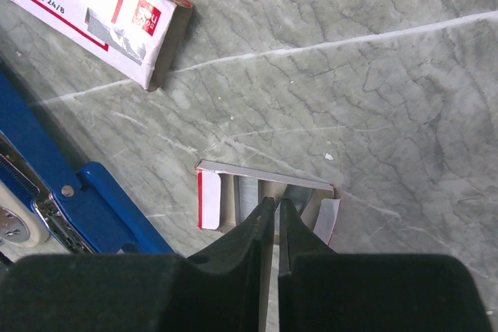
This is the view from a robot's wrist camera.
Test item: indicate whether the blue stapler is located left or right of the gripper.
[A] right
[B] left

[B]

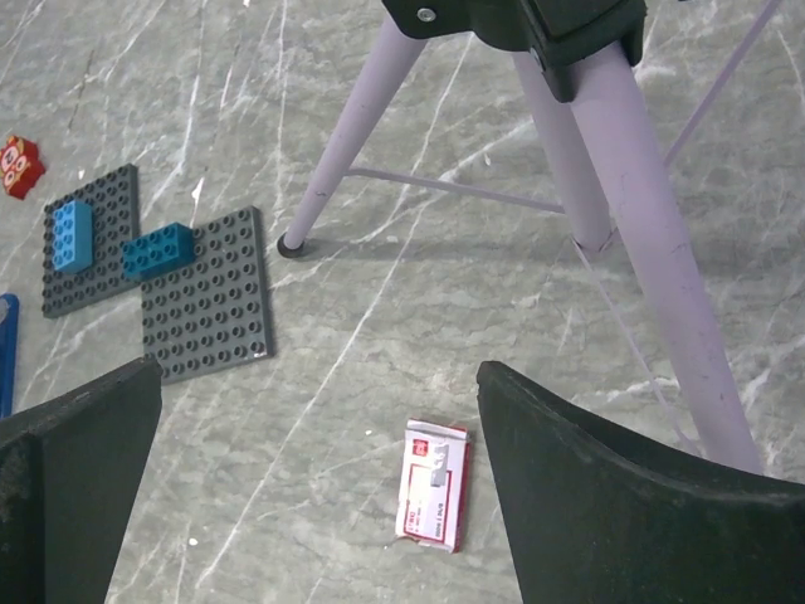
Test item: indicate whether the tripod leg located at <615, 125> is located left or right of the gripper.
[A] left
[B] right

[B]

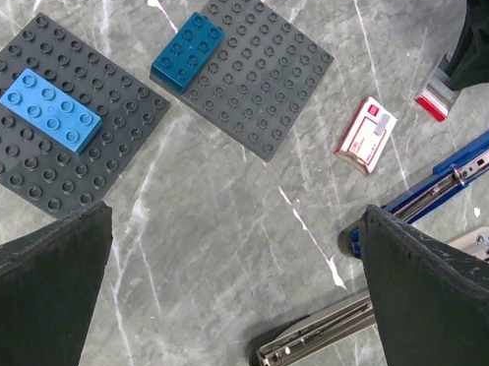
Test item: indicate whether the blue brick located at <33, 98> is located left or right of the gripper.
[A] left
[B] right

[A]

